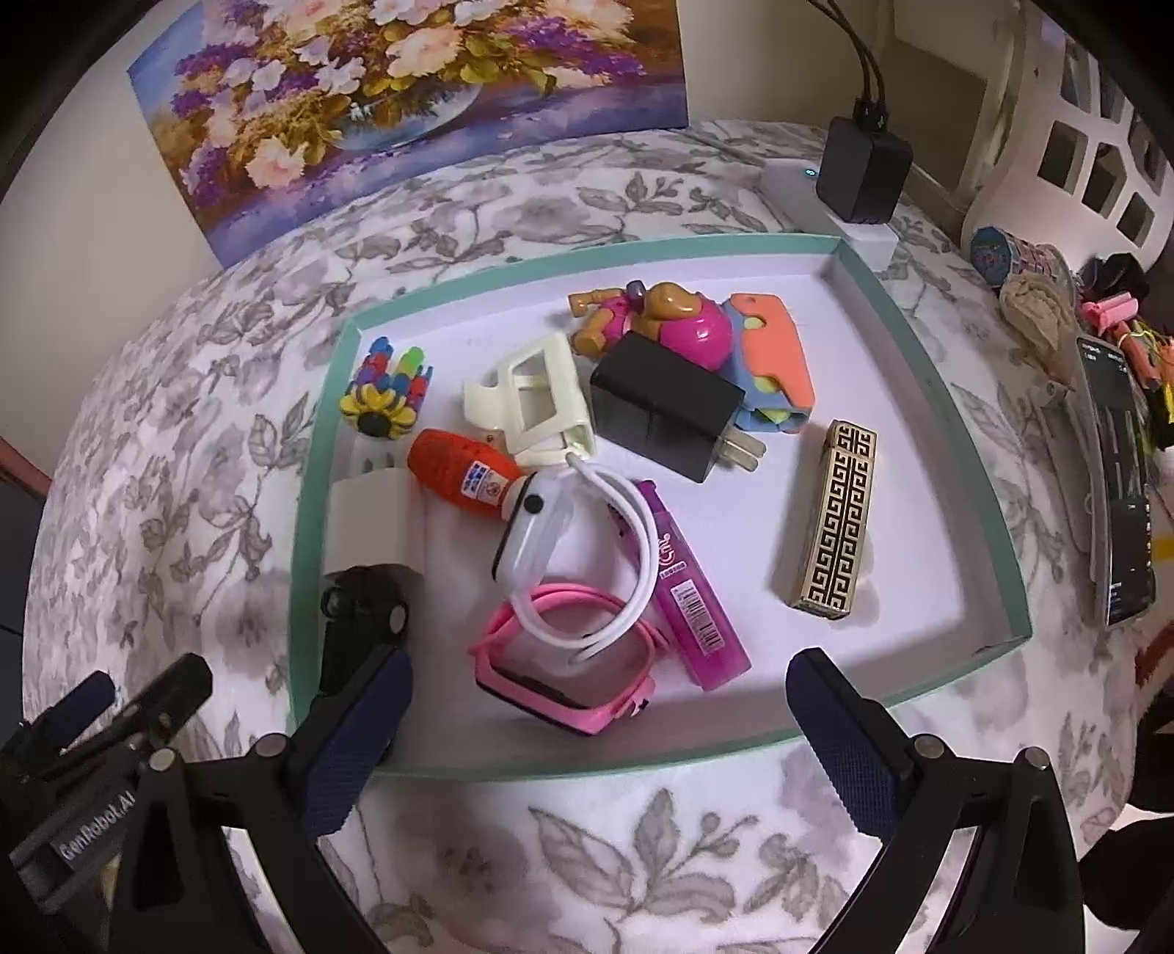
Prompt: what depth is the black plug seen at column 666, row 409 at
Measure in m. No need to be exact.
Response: Around 0.15 m.

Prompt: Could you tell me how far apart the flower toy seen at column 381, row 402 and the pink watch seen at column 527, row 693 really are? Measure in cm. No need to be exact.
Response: Around 14 cm.

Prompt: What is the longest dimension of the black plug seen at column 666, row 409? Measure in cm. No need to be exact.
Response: Around 7 cm.

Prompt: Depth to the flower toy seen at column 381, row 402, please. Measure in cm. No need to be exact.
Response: Around 18 cm.

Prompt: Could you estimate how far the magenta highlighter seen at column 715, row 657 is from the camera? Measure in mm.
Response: Around 144 mm.

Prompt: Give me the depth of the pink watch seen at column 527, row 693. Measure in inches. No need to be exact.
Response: Around 5 in.

